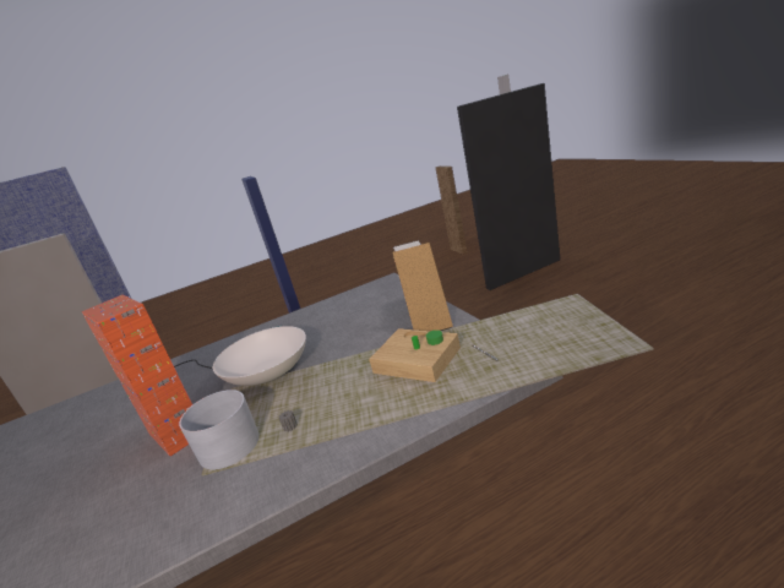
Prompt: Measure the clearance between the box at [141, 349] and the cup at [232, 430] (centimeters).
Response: 2.7 cm

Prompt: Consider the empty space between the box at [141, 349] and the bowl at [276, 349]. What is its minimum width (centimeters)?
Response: 6.6 cm

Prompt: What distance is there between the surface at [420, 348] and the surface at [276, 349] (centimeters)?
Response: 30.9 cm

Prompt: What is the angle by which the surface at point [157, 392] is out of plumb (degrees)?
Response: 0°

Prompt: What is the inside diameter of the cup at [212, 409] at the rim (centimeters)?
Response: 8.4 cm

